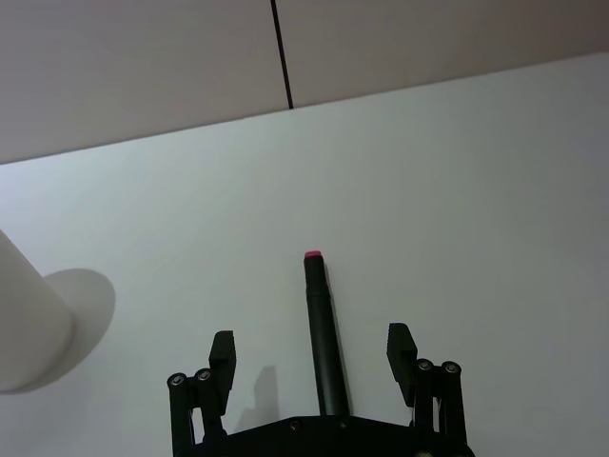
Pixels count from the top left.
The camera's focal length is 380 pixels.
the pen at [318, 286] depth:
9.4 in.
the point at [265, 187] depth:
13.1 in.
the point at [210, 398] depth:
5.6 in.
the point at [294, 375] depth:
8.8 in.
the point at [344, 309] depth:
9.7 in.
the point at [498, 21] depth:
14.3 in.
